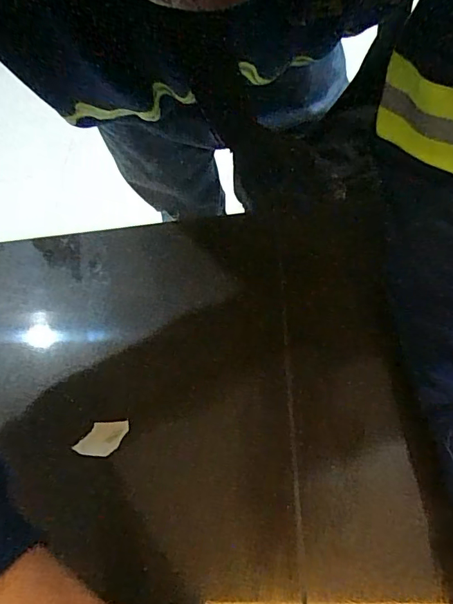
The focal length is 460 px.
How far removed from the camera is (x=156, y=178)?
0.777 m

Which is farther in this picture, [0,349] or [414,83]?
[0,349]

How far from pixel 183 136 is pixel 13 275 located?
1.187 feet

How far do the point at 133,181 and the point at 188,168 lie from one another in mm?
102

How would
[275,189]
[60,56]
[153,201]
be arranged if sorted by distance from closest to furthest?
[60,56]
[275,189]
[153,201]

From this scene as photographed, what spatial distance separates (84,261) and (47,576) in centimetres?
28.1

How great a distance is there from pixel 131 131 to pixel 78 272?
353 millimetres

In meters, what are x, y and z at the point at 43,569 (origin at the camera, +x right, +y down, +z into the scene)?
(-0.081, 0.118, 0.203)

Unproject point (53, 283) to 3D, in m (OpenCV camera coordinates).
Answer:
(-0.159, -0.017, 0.421)

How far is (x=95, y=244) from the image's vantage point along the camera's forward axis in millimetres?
435

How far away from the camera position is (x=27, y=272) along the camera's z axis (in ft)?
1.414

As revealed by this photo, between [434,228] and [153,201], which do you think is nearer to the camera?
[434,228]

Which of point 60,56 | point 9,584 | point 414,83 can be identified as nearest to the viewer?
point 9,584

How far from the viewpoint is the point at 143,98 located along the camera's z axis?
0.370 meters

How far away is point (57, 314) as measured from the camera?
1.329 feet

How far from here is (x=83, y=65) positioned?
333 millimetres

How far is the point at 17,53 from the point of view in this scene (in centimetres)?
29.6

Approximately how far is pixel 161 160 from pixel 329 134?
1.293 ft

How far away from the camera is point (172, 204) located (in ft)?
2.737

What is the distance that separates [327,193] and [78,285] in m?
0.241

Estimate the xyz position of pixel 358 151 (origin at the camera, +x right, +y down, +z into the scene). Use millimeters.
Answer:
(117, -134, 408)

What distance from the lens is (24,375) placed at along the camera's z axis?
0.381 m

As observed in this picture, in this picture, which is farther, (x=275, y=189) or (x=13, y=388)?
(x=275, y=189)
